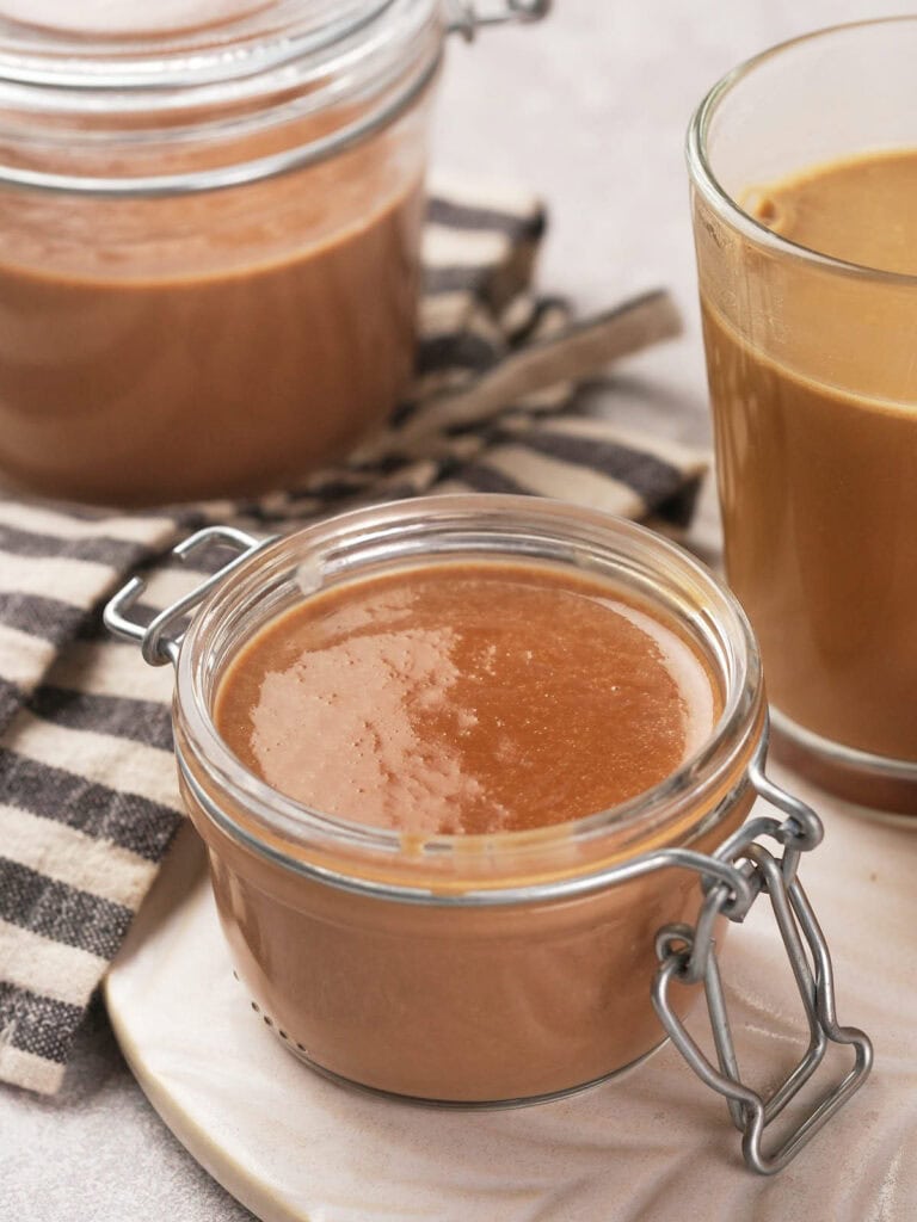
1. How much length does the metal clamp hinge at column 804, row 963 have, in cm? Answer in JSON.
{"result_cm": 5.9}
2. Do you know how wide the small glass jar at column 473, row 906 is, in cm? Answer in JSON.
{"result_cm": 8.7}
